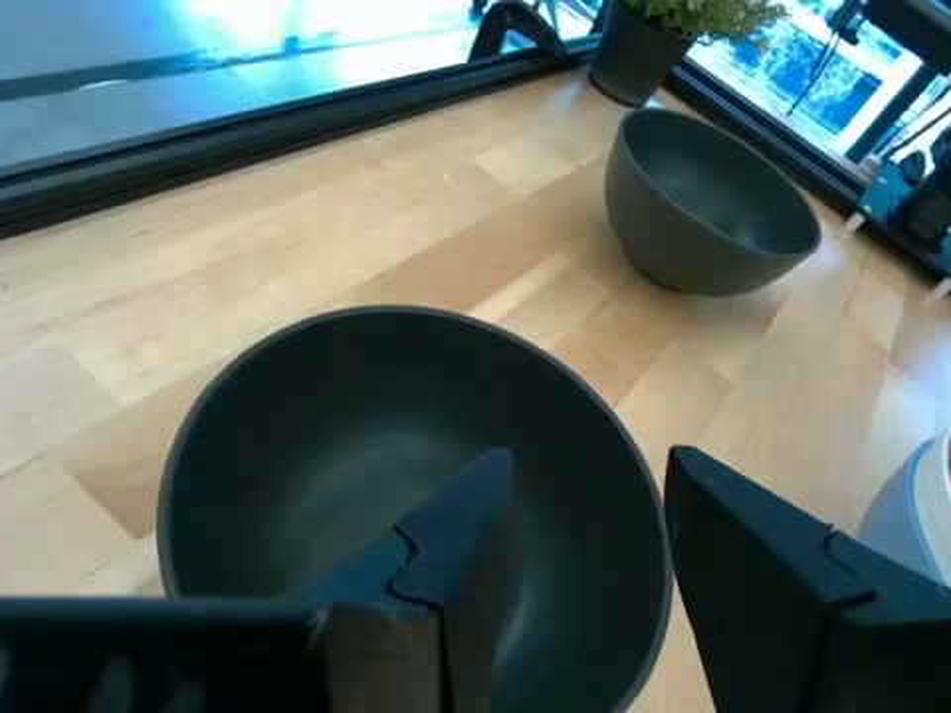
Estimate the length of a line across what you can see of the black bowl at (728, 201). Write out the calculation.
Actual size ≈ 14.7 cm
Edges: (607, 178), (815, 248)
Size in pixels = sqrt((815 - 607)^2 + (248 - 178)^2) = 219 px
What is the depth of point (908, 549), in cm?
27.5
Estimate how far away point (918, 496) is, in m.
0.283
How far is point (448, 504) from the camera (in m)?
0.080
